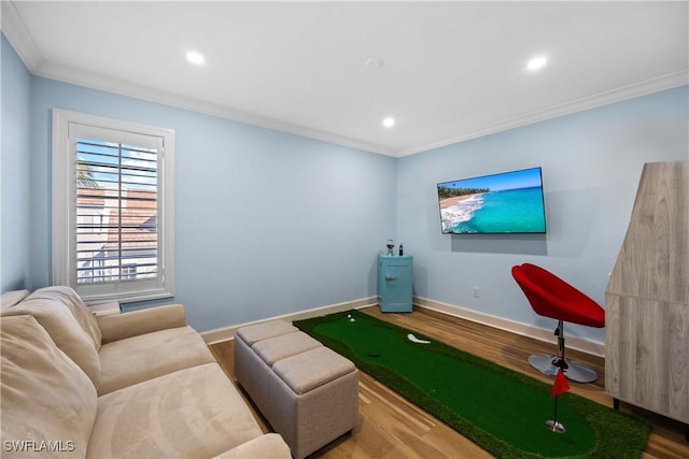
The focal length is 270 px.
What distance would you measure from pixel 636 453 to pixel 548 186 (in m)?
2.39

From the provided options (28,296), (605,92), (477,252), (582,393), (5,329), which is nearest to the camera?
(5,329)

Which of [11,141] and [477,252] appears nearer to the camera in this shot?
[11,141]

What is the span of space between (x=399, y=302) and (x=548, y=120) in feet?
9.69

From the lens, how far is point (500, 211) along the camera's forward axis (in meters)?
3.33

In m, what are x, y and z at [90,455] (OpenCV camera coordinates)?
(-0.92, 0.82, 0.99)

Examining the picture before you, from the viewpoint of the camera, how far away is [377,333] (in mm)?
3266

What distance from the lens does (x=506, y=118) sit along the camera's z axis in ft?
10.8

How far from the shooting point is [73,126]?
2.30 meters

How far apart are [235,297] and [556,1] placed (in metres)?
3.61

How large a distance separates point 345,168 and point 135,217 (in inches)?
104

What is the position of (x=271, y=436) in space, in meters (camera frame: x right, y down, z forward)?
(-0.26, 0.74, 0.97)

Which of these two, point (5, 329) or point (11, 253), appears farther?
point (11, 253)

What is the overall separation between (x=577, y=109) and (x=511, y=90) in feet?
2.79

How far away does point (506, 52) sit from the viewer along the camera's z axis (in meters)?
2.03

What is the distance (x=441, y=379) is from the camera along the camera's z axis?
229 cm

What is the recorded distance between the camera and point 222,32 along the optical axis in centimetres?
184

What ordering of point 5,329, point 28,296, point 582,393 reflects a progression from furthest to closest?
1. point 582,393
2. point 28,296
3. point 5,329

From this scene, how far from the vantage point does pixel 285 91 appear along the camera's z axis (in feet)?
8.71

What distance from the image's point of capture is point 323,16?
169cm

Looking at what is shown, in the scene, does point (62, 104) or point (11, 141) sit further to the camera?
point (62, 104)

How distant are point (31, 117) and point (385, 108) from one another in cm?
309

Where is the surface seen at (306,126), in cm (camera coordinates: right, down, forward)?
(-50, -136, 358)
